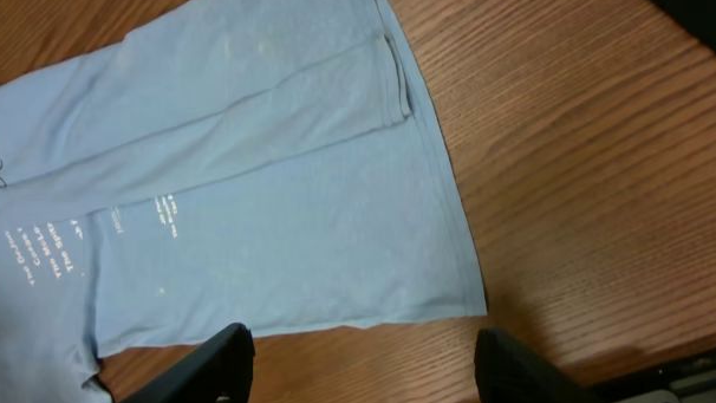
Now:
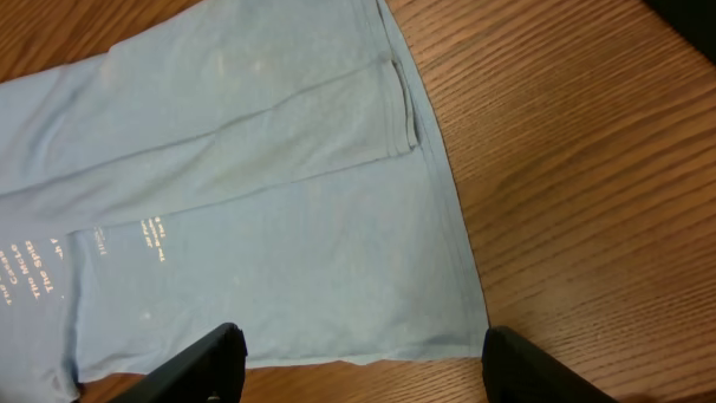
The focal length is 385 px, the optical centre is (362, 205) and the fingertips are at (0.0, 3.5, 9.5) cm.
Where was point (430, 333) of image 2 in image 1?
[428, 295]
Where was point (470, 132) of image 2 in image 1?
[460, 102]
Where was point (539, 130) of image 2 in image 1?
[524, 97]
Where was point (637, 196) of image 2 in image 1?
[618, 155]
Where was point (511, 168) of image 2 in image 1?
[498, 134]
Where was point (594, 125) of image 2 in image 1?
[576, 90]
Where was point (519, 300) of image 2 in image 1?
[511, 261]
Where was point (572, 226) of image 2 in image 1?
[557, 187]
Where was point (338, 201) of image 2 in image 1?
[338, 171]
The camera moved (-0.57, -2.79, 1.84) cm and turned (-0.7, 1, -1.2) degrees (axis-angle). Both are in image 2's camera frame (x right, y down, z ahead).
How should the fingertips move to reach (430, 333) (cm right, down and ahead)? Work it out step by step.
In image 1: (428, 295)
Lens distortion: small
Corrected for the turn = (428, 295) rotated by (0.7, -1, 1.2) degrees = (419, 291)
Shift in y = 291 - 333 = -42 px
Pixels from centre = 291 - 205 = 86 px
Depth = (focal length * move down - pixels from centre * move ahead) / shift = (385 * (-2.79) - 86 * 1.84) / (-42) = (-1074.15 - 158.24) / (-42) = -1232.39 / (-42) = 29.3 cm
Right of the camera: about 5.2 cm
Down from the camera: about 9.9 cm
Offset = (right, down, depth) - fingertips = (5.2, 9.9, 29.3) - (0.0, 3.5, 9.5) = (5.2, 6.4, 19.8) cm
Between the fingers? no
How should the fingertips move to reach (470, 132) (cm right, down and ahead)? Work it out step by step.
In image 1: (460, 102)
Lens distortion: small
Corrected for the turn = (460, 102) rotated by (0.7, -1, 1.2) degrees = (455, 99)
Shift in y = 99 - 132 = -33 px
Pixels from centre = 99 - 205 = -106 px
Depth = (focal length * move down - pixels from centre * move ahead) / shift = (385 * (-2.79) - (-106) * 1.84) / (-33) = (-1074.15 - (-195.04)) / (-33) = -879.11 / (-33) = 26.6 cm
Right of the camera = (x - centre x) * depth / focal length = (470 - 362) * 26.6 / 385 = 7.5 cm
Down from the camera = (y - centre y) * depth / focal length = (132 - 205) * 26.6 / 385 = -5.0 cm
Offset = (right, down, depth) - fingertips = (7.5, -5.0, 26.6) - (0.0, 3.5, 9.5) = (7.5, -8.5, 17.1) cm
Between the fingers? no
